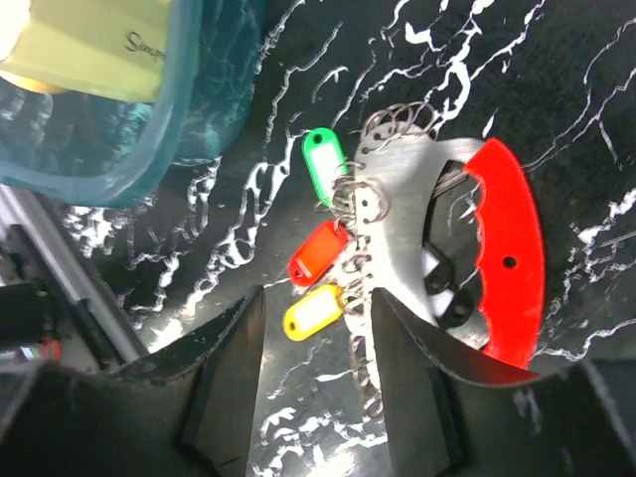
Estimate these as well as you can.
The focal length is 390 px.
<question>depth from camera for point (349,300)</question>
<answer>I'd say 23.1 centimeters.</answer>
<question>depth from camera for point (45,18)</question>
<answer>I'd say 17.9 centimeters.</answer>
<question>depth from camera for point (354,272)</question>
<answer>I'd say 22.8 centimeters.</answer>
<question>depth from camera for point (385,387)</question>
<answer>I'd say 11.6 centimeters.</answer>
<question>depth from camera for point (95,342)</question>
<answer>I'd say 35.7 centimeters.</answer>
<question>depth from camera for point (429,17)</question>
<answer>I'd say 19.8 centimeters.</answer>
